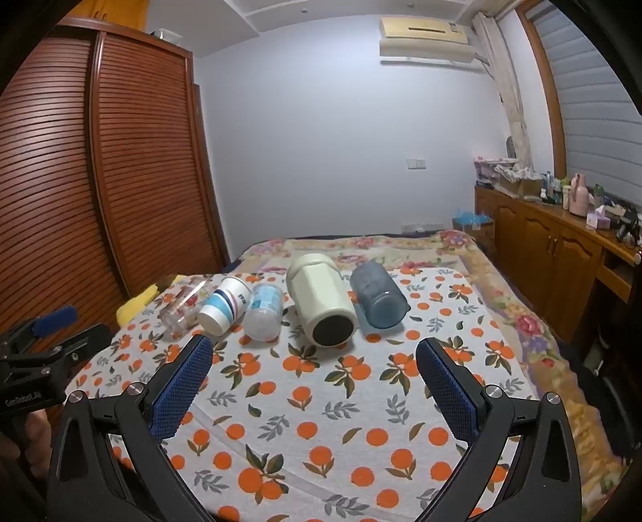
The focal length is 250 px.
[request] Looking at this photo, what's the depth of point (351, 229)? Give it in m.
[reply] Approximately 2.291 m.
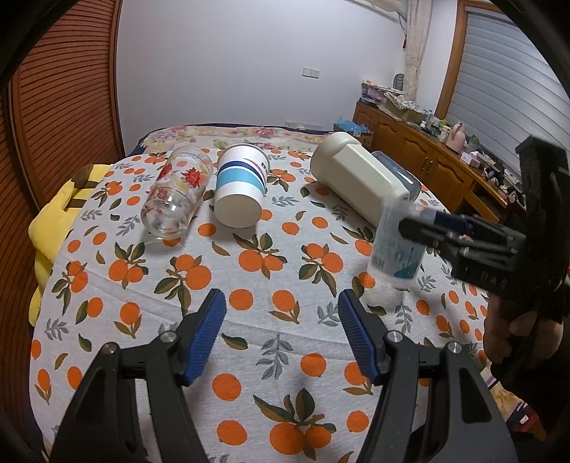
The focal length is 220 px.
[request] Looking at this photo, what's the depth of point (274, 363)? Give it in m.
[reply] Approximately 0.145 m.
